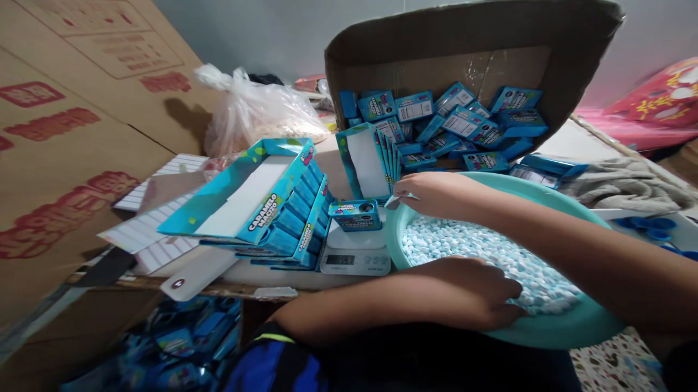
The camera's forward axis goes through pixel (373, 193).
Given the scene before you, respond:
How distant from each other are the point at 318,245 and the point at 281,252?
11.6 cm

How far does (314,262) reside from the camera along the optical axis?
0.315 metres

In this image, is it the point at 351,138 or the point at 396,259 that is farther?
the point at 351,138

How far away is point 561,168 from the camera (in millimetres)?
391

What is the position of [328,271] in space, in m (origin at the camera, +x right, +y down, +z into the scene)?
(-0.083, 0.191, 0.321)

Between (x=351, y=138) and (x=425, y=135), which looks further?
(x=425, y=135)

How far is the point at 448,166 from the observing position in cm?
49.0

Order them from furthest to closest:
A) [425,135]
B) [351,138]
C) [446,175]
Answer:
[425,135] > [351,138] > [446,175]

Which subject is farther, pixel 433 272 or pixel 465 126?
pixel 465 126

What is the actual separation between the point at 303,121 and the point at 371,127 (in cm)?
40.5

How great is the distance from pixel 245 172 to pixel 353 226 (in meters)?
0.210

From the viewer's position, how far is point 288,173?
0.222 metres

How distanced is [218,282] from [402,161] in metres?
0.535

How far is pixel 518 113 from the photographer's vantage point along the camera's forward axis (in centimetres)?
43.4

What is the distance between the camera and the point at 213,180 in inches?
8.72

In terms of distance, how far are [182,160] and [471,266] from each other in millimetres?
825

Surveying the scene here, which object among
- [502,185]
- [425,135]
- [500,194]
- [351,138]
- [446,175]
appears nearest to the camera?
[500,194]

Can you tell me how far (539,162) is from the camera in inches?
16.46

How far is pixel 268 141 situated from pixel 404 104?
375 millimetres

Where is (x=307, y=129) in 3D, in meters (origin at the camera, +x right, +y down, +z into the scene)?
(-0.236, -0.313, 0.632)

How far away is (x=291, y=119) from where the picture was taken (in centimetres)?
59.7

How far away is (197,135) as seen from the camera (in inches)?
23.66

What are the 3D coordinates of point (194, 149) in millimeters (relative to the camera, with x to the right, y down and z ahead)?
(-603, -199, 585)
